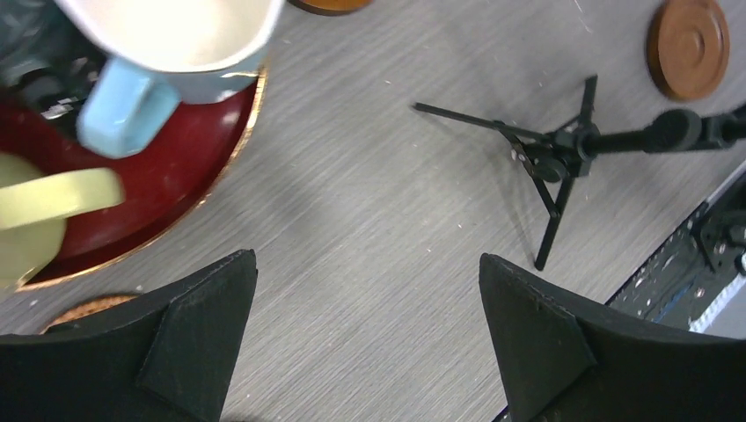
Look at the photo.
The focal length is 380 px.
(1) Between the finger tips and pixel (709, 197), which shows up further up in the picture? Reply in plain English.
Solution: Pixel (709, 197) is further up in the picture.
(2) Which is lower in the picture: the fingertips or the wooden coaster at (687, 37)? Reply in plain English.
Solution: The fingertips are lower in the picture.
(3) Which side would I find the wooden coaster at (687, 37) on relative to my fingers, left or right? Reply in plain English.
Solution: In the photo, the wooden coaster at (687, 37) is found to the right of the gripper.
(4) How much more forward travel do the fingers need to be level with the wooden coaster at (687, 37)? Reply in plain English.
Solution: Ignoring sideways offset, the wooden coaster at (687, 37) is ahead of the fingertips along the gripper's pointing direction by 30.5 centimetres.
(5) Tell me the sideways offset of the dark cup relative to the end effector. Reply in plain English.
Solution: The off-center distance of the dark cup from the gripper centerline is 13.5 centimetres left.
